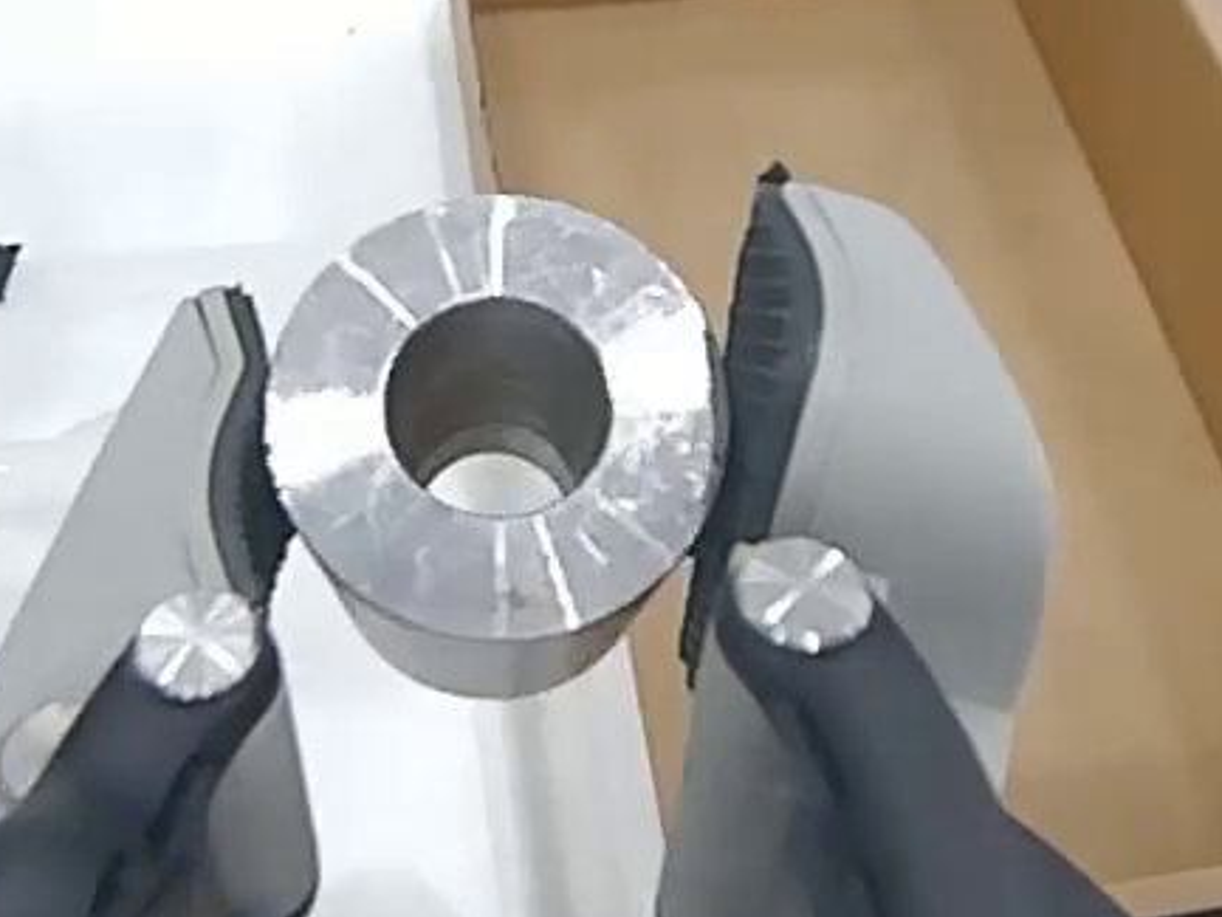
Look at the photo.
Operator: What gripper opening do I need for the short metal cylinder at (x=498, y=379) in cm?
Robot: The short metal cylinder at (x=498, y=379): about 3.8 centimetres.
